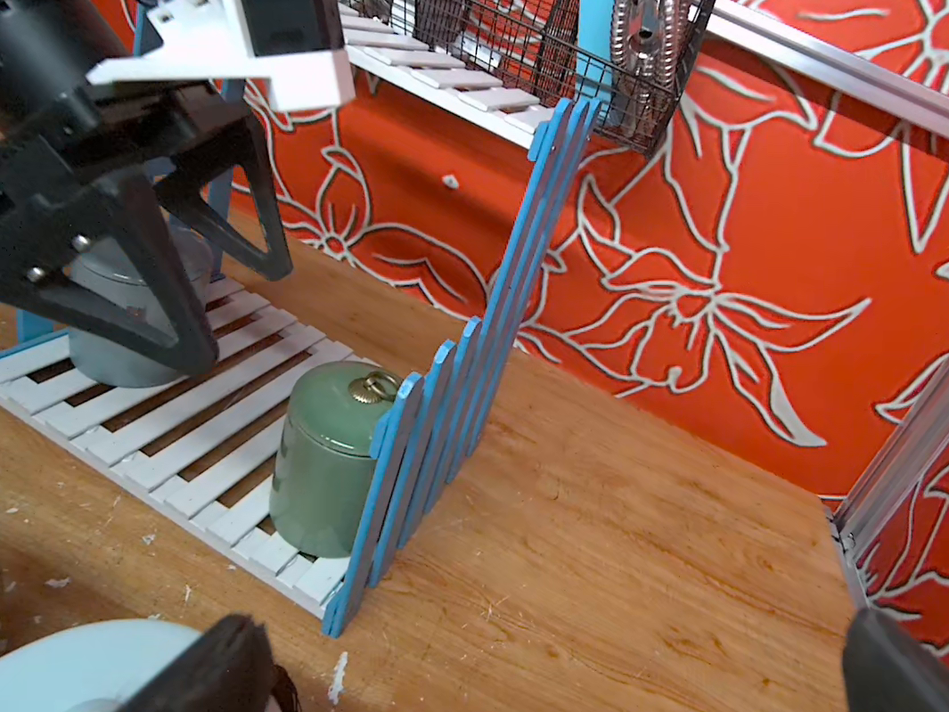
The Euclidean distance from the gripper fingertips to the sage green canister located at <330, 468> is 10.9 in.
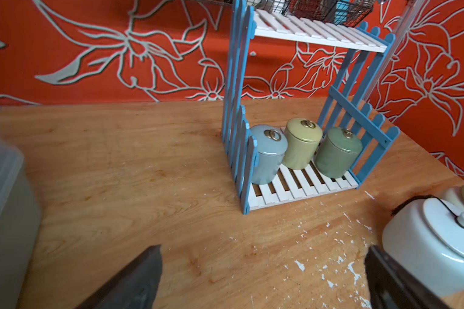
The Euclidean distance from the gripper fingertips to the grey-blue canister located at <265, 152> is 10.5 in.
